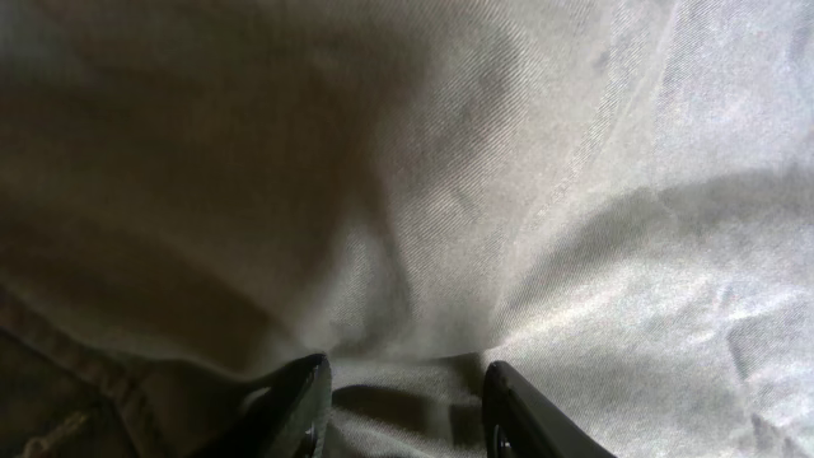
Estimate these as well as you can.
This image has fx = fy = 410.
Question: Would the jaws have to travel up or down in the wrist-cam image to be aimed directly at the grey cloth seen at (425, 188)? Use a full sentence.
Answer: In the gripper's camera frame, the direction toward the grey cloth seen at (425, 188) is up.

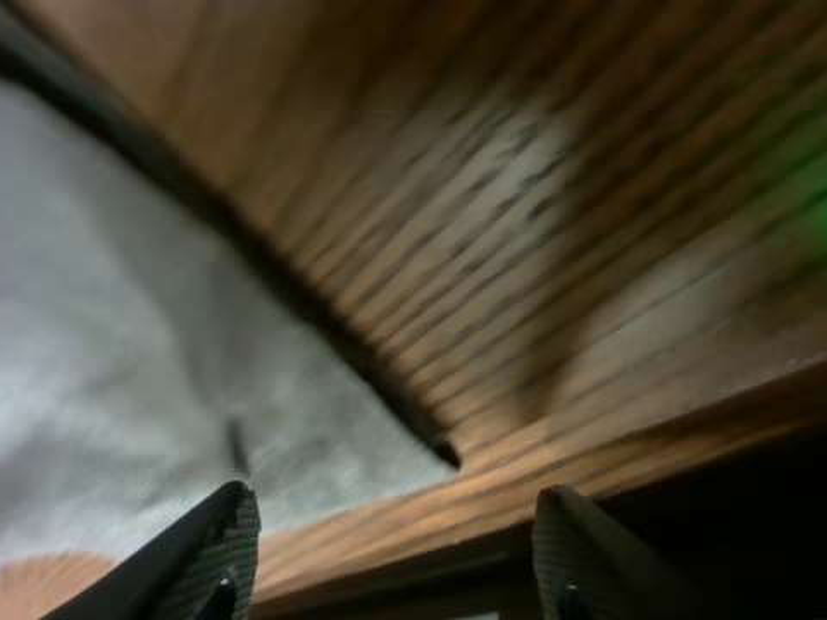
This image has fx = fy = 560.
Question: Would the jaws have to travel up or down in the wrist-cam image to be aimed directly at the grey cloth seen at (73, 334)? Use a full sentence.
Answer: In the gripper's camera frame, the direction toward the grey cloth seen at (73, 334) is up.

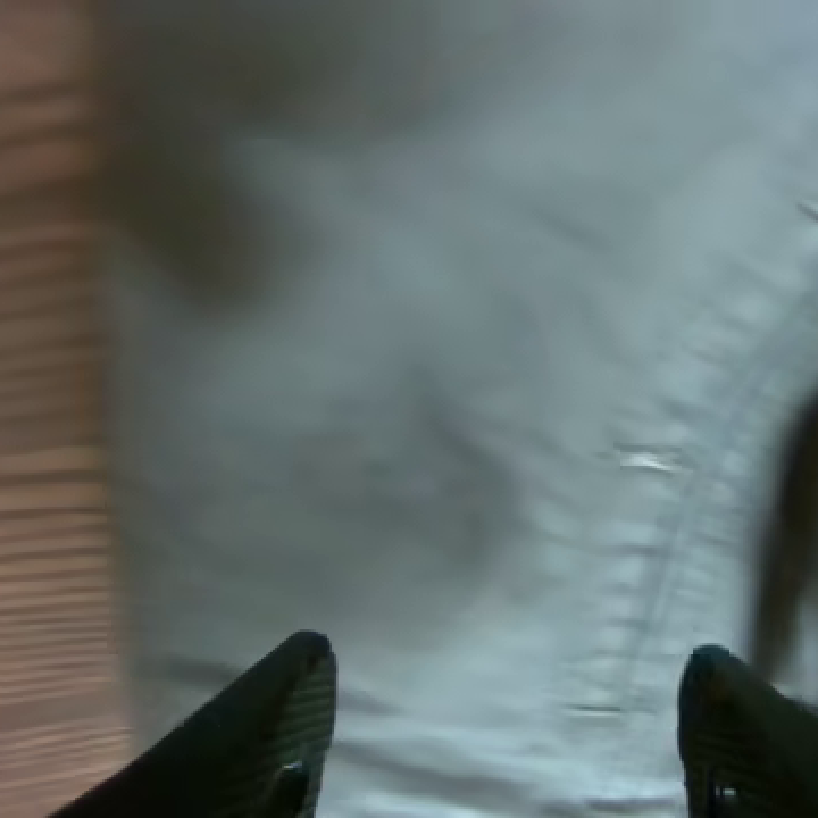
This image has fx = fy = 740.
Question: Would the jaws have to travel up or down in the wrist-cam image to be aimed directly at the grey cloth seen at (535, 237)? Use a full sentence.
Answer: In the gripper's camera frame, the direction toward the grey cloth seen at (535, 237) is up.

